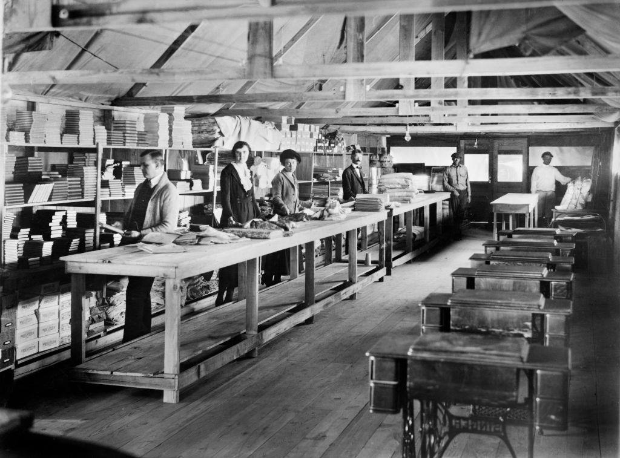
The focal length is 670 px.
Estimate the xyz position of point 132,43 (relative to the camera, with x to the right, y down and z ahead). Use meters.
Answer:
(-1.79, -1.87, 6.71)

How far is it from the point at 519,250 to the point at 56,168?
4499mm

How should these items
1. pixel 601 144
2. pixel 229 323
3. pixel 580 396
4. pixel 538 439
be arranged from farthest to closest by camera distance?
1. pixel 601 144
2. pixel 229 323
3. pixel 580 396
4. pixel 538 439

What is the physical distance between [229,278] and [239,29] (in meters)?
2.86

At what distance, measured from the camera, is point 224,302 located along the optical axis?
7.67 m

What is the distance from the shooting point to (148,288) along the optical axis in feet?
18.5

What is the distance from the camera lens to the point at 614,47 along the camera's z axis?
16.2 feet

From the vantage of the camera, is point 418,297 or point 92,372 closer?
point 92,372

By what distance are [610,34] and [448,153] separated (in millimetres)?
13686

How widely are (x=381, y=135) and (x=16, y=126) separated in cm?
1251

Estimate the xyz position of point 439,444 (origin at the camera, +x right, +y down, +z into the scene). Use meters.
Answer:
(0.61, 1.02, 3.17)

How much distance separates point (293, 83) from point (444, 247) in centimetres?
531

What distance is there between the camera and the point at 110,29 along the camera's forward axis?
6230 mm

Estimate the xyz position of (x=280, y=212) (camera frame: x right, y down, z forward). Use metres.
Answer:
(-0.38, -0.22, 8.55)

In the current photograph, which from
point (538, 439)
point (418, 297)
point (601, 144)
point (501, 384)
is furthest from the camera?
point (601, 144)

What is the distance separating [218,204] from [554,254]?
4705 mm

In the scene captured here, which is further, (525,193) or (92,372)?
(525,193)

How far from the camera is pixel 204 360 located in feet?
16.3

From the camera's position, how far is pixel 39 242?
19.4ft

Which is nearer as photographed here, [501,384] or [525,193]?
[501,384]

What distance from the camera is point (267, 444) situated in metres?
3.88

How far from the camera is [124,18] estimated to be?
4.10 metres

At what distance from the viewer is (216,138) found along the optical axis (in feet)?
29.5
